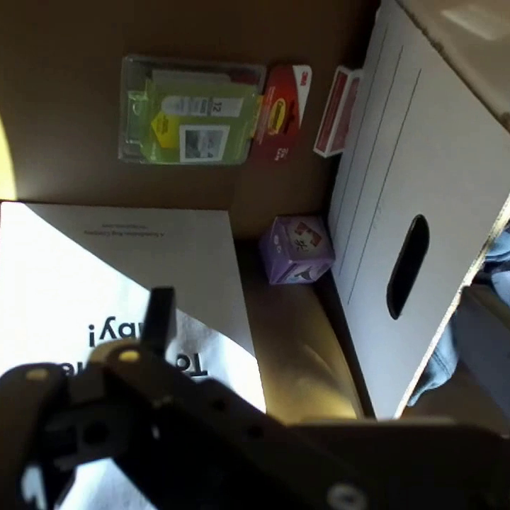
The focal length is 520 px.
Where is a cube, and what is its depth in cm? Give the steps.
Position in the image: (297, 250)
Endpoints: (261, 251), (331, 248)
Apparent size = √((331 − 261)² + (251 − 248)²) = 70 px
Actual size ≈ 8.0 cm
Distance = focal length × actual size / apparent size = 520 × 8.0 / 70 = 59.4 cm
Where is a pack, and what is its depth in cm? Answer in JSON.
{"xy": [194, 117], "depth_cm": 45.8}
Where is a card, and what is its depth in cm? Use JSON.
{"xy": [281, 117], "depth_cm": 48.6}
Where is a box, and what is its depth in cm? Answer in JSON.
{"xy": [382, 177], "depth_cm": 42.1}
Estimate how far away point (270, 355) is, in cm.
54.0
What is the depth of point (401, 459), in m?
0.088
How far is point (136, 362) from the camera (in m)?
0.113
